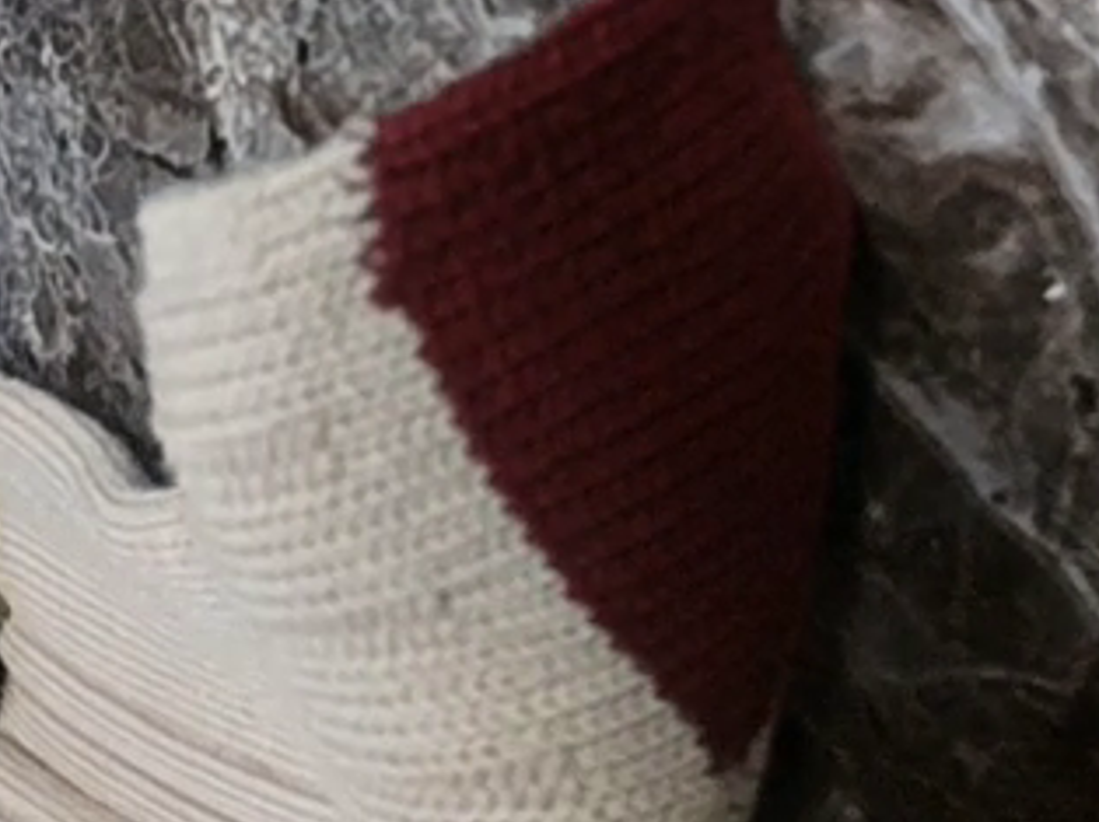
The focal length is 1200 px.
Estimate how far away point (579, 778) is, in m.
0.066
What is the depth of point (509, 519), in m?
0.063
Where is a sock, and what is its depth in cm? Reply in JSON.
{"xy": [495, 355], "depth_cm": 6.2}
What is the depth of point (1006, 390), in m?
0.077
